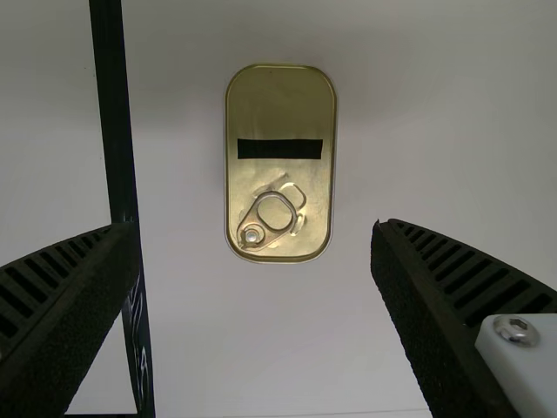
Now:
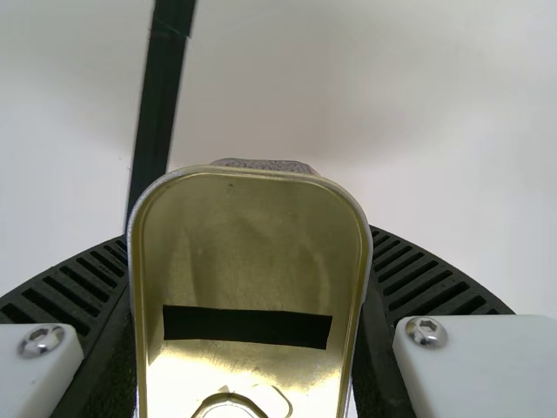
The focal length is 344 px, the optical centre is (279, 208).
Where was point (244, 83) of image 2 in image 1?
out of view
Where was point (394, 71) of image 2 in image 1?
out of view
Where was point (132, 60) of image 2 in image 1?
out of view
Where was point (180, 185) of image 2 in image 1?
moved
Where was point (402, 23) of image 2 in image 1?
out of view
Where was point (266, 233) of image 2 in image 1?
moved
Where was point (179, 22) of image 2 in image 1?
out of view
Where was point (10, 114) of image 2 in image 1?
out of view
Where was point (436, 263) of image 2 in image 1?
on the gripper
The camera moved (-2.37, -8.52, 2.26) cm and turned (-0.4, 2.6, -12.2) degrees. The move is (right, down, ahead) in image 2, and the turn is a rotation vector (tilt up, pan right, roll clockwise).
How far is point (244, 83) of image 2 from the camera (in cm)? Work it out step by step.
Match in image 1: out of view, so can't triangulate
Depth by eye ≈ 17.3 cm
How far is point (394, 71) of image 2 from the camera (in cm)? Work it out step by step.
Match in image 1: out of view, so can't triangulate
Depth by eye ≈ 17.6 cm
